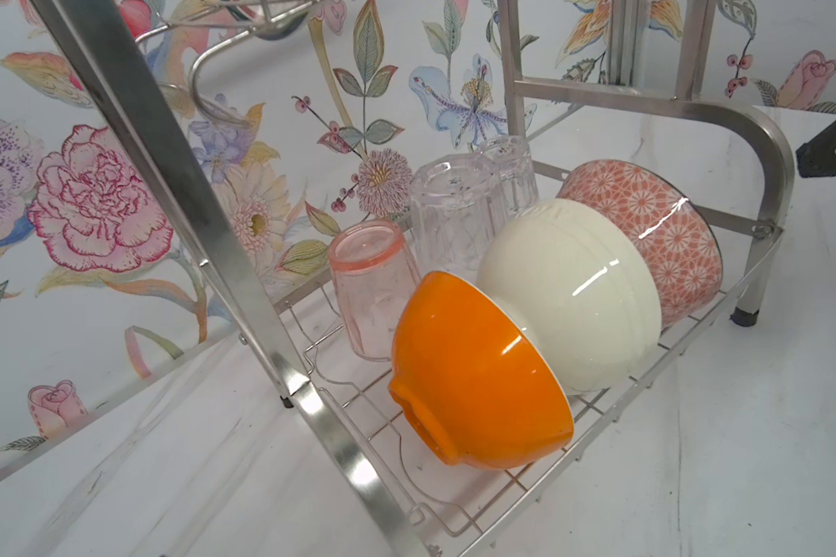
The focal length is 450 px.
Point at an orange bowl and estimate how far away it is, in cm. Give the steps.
Pixel: (480, 397)
Opposite edges: (407, 303), (531, 460)
Size in the image = √((531 − 407)² + (460 − 303)²) = 200 px
Physical size ≈ 10.0 cm
Depth = focal length × physical size / size in the image = 450 × 10.0 / 200 = 22.5 cm
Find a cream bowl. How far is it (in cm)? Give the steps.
Pixel: (565, 276)
Opposite edges: (515, 217), (638, 365)
Size in the image = √((638 − 515)² + (365 − 217)²) = 192 px
Physical size ≈ 10.2 cm
Depth = focal length × physical size / size in the image = 450 × 10.2 / 192 = 23.9 cm
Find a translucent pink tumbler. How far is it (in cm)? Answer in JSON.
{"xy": [372, 262], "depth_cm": 31.1}
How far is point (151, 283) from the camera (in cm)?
49.6
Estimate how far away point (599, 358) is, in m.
0.239
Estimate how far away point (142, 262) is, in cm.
48.5
